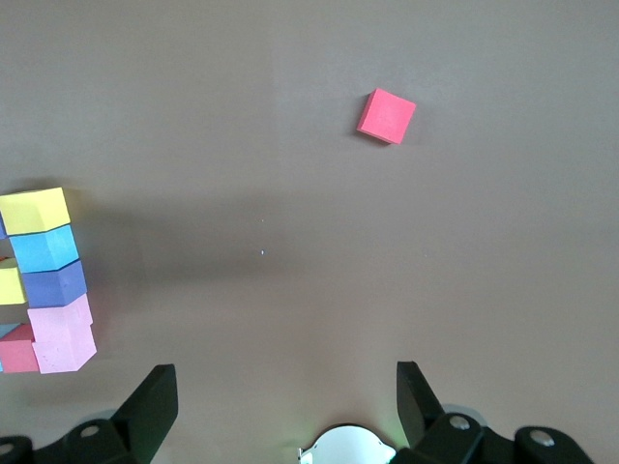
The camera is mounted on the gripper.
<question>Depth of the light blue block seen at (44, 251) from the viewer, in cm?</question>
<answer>Around 57.5 cm.</answer>
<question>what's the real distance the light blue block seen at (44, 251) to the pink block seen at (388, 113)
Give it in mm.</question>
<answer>Approximately 561 mm.</answer>
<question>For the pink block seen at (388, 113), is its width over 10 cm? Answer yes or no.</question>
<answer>No</answer>
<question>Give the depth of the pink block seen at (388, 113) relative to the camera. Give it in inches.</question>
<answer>20.7 in.</answer>
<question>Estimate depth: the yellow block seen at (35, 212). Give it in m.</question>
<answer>Somewhere near 0.562 m.</answer>
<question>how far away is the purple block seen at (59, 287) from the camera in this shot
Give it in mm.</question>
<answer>589 mm, roughly.</answer>
